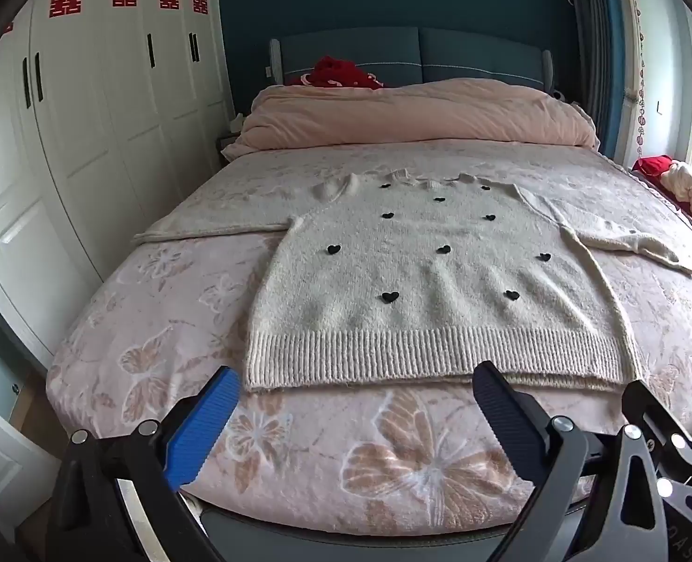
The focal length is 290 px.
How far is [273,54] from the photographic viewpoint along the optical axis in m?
1.337

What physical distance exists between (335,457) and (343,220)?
0.366 metres

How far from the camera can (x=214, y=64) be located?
4.512ft

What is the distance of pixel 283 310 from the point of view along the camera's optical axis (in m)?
0.307

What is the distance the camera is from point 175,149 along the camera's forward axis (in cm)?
121.7

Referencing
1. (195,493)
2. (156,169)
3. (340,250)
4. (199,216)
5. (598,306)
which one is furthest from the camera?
(156,169)

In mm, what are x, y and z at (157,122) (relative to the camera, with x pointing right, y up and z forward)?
(-934, 784, 1047)

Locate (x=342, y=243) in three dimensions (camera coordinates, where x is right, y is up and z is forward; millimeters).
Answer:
(-5, 52, 408)

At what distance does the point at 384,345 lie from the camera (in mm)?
254

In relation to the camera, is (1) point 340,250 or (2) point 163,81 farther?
(2) point 163,81

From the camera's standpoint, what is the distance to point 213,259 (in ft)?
1.392

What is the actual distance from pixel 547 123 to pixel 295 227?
1.280 meters

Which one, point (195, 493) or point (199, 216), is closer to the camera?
point (195, 493)

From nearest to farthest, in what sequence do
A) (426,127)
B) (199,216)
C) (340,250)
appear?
(340,250) → (199,216) → (426,127)

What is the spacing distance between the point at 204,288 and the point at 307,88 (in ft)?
3.710

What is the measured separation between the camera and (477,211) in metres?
0.446

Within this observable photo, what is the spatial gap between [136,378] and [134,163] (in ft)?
3.918

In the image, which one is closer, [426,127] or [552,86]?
[426,127]

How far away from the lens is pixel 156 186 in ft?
3.702

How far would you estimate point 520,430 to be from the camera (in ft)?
0.221

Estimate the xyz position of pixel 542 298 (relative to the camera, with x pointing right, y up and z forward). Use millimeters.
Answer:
(220, -19, 271)

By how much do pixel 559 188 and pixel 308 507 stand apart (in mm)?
817

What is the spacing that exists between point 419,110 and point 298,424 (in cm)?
103.7
